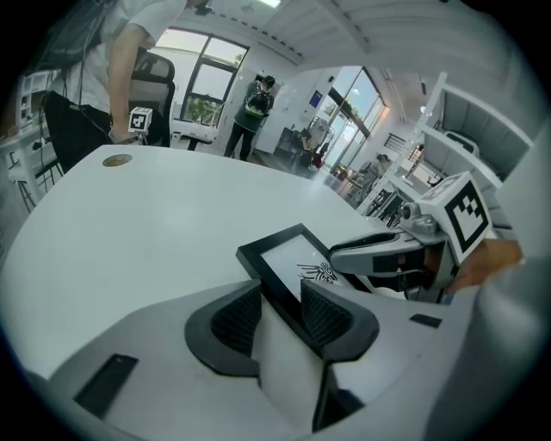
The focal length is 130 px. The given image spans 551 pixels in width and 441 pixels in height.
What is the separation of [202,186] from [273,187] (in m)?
0.16

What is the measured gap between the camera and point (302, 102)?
110.15 inches

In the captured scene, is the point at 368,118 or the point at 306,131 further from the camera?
the point at 368,118

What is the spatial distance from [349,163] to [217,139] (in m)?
5.74

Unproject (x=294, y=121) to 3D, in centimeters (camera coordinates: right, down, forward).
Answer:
(43.7, -273.6, 309.8)

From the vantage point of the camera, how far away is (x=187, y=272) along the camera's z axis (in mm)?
91

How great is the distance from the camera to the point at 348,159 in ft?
17.87

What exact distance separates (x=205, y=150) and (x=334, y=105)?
4378 millimetres

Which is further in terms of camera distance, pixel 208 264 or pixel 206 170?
pixel 206 170

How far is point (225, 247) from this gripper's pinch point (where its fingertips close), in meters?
0.07

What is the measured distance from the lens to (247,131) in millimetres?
2026

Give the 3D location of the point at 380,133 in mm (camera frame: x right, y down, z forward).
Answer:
(5081, -4320, 4872)

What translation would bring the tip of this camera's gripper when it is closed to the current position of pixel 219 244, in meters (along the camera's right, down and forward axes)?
(-0.069, -0.028, 0.018)

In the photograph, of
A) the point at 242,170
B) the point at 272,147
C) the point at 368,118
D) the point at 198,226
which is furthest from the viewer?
the point at 368,118

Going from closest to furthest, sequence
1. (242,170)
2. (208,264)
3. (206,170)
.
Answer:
(208,264) → (206,170) → (242,170)

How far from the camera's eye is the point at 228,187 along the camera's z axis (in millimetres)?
211

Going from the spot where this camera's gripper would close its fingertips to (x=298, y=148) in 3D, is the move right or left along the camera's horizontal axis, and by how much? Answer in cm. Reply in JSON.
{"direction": "right", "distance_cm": 50.6}

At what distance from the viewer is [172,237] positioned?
0.343ft

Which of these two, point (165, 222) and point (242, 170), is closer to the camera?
point (165, 222)

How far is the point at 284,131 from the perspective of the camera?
3.12m

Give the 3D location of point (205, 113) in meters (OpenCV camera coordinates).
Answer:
(-1.804, -2.609, 2.413)

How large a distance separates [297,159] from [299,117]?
4.061 feet

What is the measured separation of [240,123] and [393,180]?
2.30m

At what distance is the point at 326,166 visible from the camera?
5457mm

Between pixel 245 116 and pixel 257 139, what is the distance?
1.02 meters

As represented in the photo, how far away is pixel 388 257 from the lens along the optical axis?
109 mm
